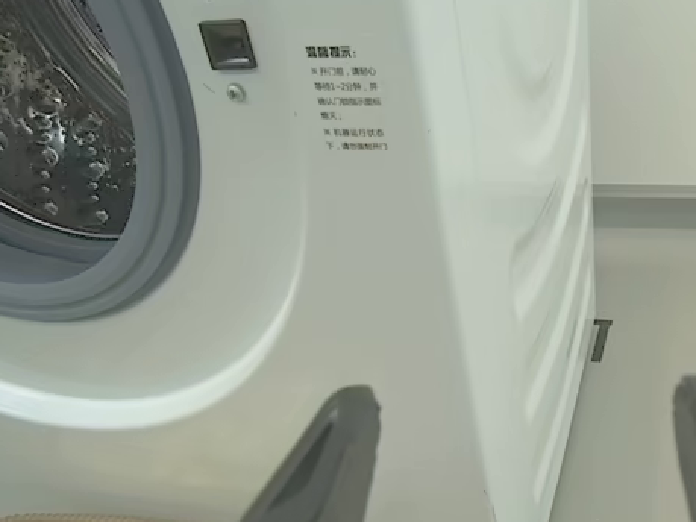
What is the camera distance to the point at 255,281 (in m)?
0.433

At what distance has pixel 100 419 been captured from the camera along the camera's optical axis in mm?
550

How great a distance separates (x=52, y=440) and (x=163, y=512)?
0.295 ft

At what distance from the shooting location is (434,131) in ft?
1.065

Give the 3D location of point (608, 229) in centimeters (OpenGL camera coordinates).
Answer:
(36.8, 4.6, -103.8)

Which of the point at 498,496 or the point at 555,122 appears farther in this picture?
the point at 555,122

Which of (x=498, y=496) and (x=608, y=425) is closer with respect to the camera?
(x=498, y=496)

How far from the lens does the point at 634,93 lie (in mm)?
895

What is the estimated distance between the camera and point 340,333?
40.7cm

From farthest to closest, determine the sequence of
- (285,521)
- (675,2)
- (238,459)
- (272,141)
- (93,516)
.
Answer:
(675,2) > (93,516) > (238,459) > (272,141) > (285,521)

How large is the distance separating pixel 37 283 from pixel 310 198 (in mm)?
229

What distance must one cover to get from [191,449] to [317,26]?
314mm

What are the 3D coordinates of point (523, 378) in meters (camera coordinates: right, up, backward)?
(0.116, -0.079, -0.494)

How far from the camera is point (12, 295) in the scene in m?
0.525

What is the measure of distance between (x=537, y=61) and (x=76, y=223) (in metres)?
0.310

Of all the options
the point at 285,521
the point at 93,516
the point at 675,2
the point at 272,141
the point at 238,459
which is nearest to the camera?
the point at 285,521

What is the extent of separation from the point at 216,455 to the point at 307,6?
0.314 meters

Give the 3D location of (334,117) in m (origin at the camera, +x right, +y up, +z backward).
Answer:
(-0.005, 0.061, -0.335)

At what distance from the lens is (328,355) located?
42.1cm

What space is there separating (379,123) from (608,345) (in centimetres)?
59.3

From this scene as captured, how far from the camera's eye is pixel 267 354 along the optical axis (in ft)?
1.442

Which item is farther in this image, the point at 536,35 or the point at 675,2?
the point at 675,2

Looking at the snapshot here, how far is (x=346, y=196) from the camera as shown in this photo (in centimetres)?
35.6
